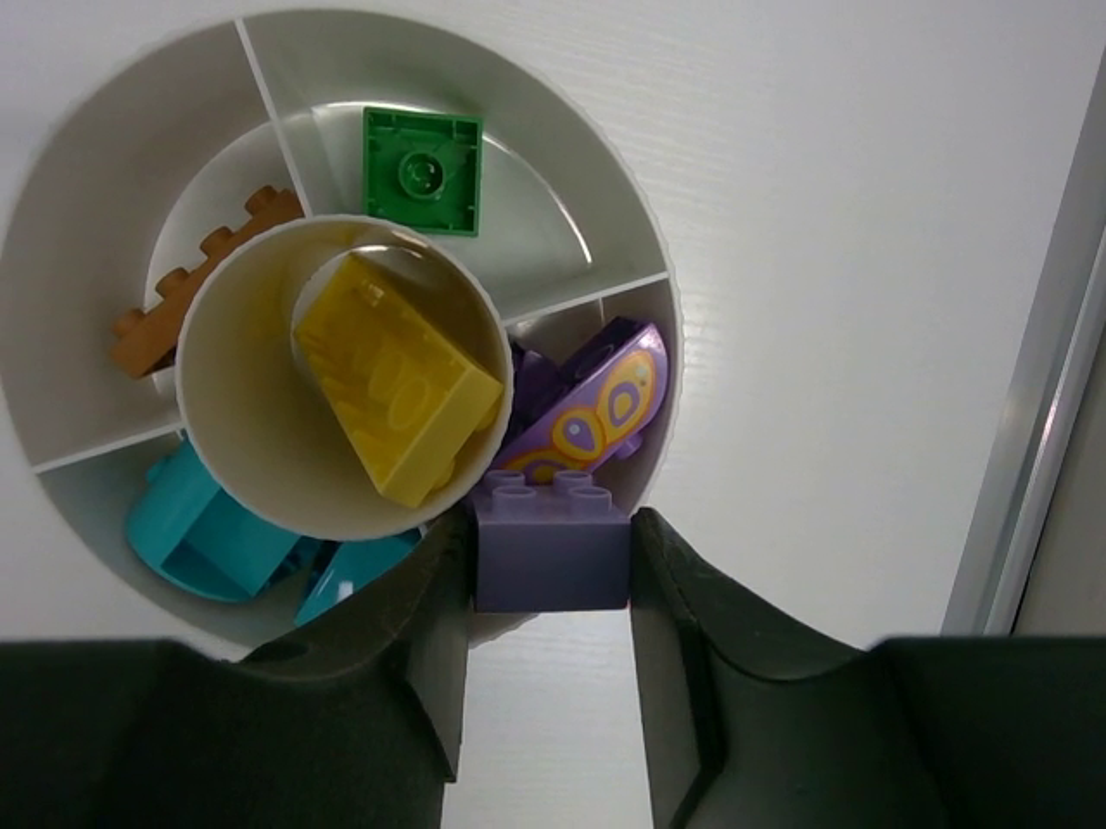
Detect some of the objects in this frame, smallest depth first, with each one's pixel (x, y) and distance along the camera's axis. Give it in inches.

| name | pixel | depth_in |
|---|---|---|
| yellow toy block | [405, 396] | 5.6 |
| white cup | [253, 418] | 5.6 |
| teal toy block | [185, 527] | 6.1 |
| white divided bowl | [170, 151] | 6.3 |
| brown toy block | [146, 344] | 6.7 |
| green toy block | [422, 171] | 7.1 |

